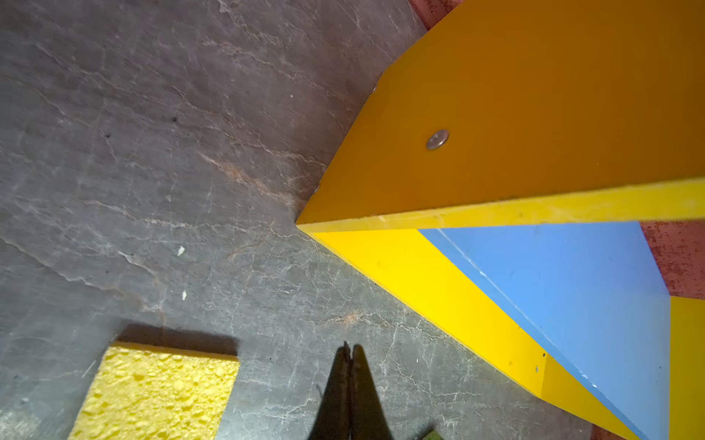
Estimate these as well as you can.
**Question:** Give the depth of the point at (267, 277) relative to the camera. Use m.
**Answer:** 0.205

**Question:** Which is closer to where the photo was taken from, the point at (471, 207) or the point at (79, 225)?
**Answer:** point at (471, 207)

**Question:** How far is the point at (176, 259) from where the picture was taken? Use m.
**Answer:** 0.173

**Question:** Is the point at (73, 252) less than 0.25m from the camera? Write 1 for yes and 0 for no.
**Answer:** 1

